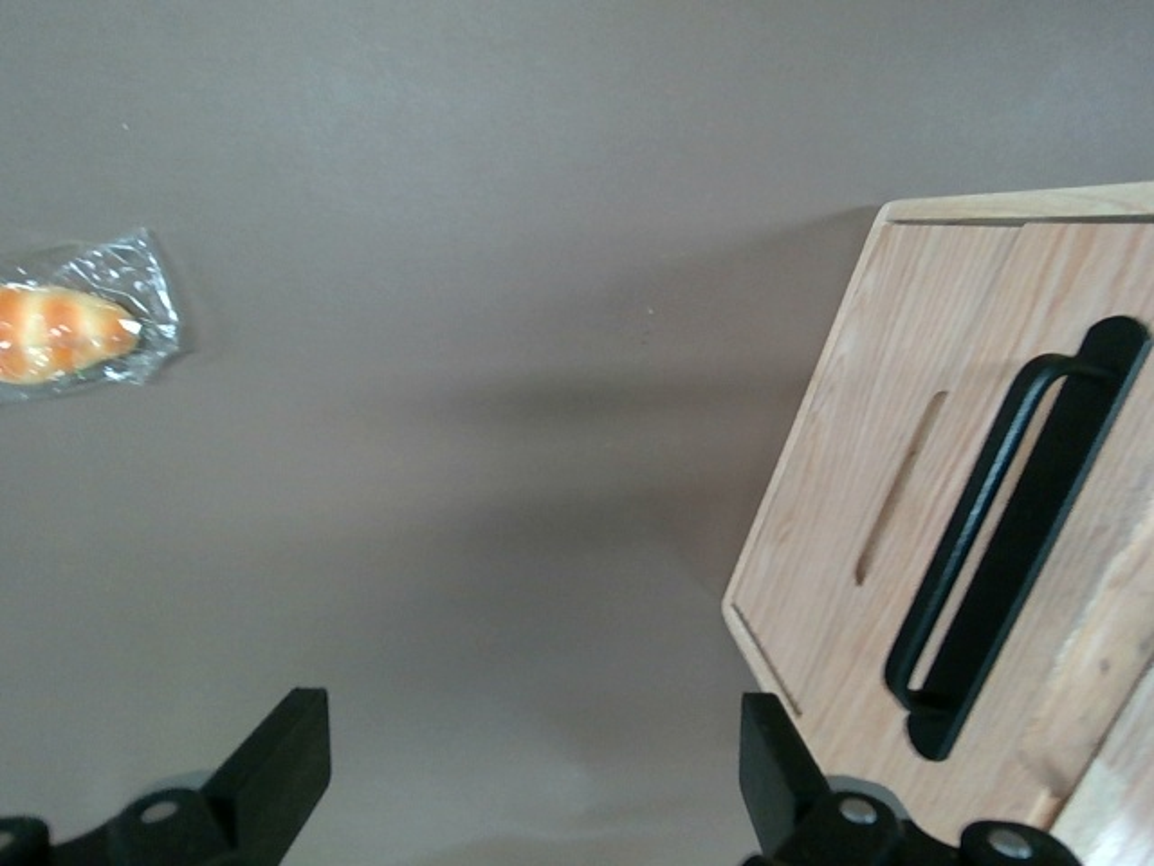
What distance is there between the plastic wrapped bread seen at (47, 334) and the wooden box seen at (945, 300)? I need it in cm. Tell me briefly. ~53.3cm
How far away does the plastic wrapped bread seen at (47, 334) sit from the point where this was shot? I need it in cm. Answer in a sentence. Its depth is about 42.3cm.
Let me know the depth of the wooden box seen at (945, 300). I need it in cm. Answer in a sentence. I'd say 39.5cm.
